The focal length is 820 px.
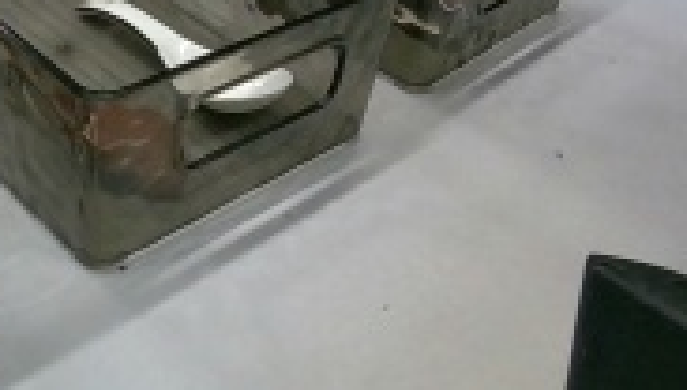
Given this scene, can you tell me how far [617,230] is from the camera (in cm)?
36.3

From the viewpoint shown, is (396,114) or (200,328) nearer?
(200,328)

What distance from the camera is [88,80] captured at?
364 millimetres

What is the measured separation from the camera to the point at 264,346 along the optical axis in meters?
0.274

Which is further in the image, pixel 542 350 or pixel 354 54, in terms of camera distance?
pixel 354 54

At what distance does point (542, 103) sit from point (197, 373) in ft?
0.797

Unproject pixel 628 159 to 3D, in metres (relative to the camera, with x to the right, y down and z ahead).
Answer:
(0.128, -0.016, 0.405)

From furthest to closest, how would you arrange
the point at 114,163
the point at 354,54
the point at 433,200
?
the point at 433,200, the point at 354,54, the point at 114,163

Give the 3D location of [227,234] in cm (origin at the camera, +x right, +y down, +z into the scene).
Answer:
(-4.5, 1.5, 31.1)

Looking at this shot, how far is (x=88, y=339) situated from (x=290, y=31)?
0.412ft

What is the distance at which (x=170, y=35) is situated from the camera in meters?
0.380

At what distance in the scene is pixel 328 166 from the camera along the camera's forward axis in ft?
1.166

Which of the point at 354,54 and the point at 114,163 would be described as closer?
the point at 114,163

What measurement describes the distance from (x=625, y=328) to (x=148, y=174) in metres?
0.205

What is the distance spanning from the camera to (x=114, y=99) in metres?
0.238

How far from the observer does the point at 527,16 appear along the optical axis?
1.539 feet

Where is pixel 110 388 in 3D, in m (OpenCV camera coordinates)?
(-0.073, 0.061, 0.247)

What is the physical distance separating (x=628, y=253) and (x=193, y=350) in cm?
18.7

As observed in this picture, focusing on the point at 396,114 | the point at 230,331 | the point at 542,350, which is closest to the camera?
the point at 230,331

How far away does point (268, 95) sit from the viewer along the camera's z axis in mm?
353

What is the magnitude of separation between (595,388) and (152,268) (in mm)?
217

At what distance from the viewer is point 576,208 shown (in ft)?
1.210

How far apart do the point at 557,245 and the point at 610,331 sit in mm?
260
